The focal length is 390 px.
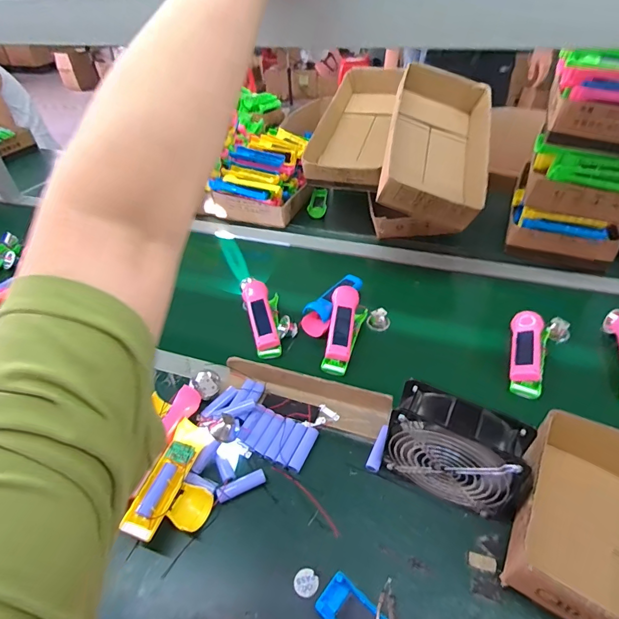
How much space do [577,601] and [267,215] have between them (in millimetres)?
932

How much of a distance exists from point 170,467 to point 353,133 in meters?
0.985

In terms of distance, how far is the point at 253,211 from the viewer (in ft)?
3.448

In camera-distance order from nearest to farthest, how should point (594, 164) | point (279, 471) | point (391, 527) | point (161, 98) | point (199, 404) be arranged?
point (161, 98) → point (391, 527) → point (279, 471) → point (199, 404) → point (594, 164)

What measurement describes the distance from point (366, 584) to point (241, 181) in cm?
93.4

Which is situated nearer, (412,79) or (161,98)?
(161,98)

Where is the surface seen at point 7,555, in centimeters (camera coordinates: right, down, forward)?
(-10.9, 8.9, 14.0)

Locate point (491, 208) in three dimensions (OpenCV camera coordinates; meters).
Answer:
(0.511, -0.284, 1.091)

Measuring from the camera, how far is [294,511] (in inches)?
19.97

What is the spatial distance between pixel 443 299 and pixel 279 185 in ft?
1.796

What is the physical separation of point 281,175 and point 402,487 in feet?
2.788

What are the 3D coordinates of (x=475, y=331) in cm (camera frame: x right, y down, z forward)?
(45.6, 6.1, 106.9)

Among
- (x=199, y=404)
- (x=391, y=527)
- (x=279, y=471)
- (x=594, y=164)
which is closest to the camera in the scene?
(x=391, y=527)

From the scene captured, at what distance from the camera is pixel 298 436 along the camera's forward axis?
22.57 inches

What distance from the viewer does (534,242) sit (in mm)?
872

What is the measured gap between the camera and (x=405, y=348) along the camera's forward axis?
3.736 ft

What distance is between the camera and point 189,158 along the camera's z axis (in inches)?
8.39

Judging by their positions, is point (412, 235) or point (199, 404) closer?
point (199, 404)

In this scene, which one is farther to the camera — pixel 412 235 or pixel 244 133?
pixel 244 133

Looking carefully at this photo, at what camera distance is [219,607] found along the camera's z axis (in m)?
0.435

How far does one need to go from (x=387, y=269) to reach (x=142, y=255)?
927 millimetres

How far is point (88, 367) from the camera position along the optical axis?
0.550 feet

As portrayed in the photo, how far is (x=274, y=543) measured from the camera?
0.481 meters
